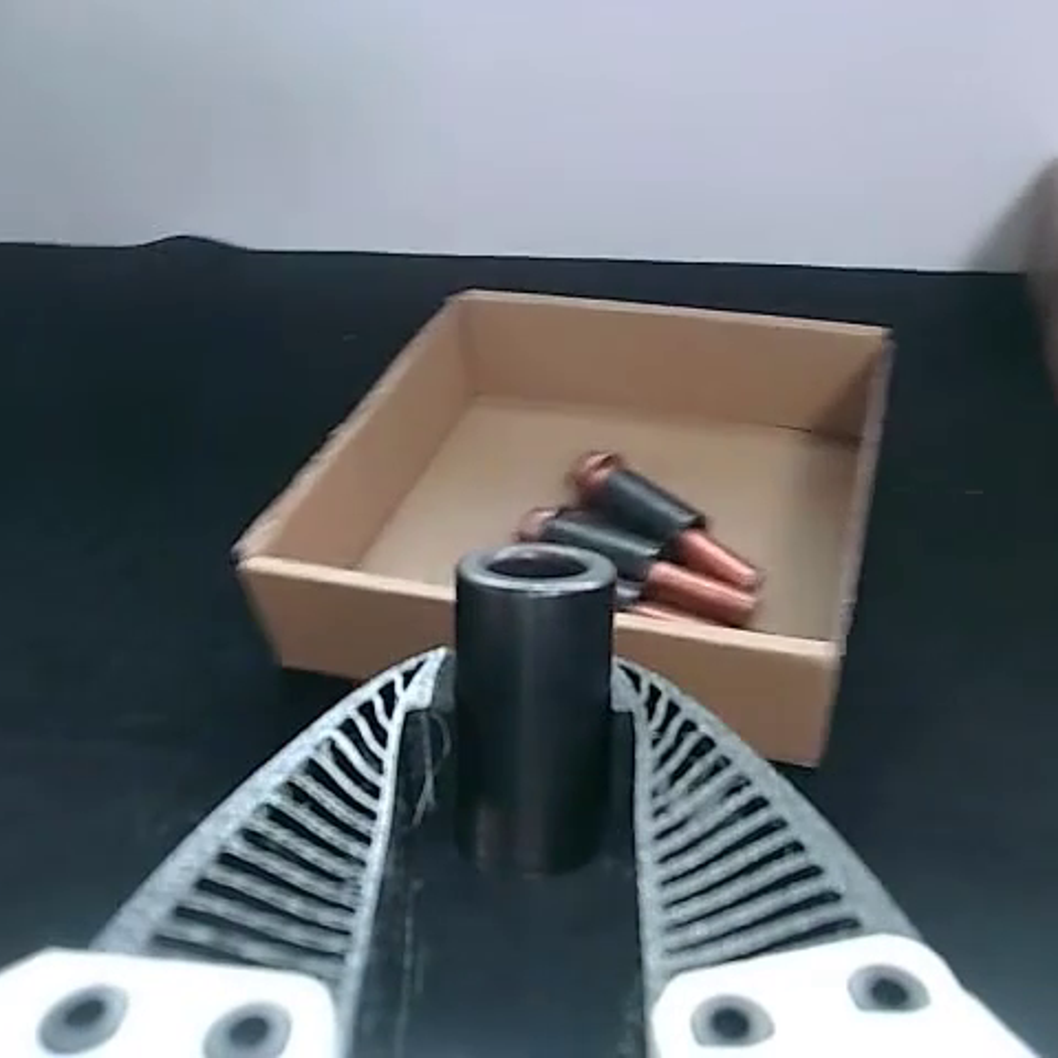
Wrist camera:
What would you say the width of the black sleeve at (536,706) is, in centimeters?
About 1.8 cm.
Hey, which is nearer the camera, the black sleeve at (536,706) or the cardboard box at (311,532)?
The black sleeve.
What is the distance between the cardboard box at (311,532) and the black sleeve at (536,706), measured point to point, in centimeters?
About 21.4 cm.
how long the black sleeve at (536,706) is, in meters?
About 0.039 m.
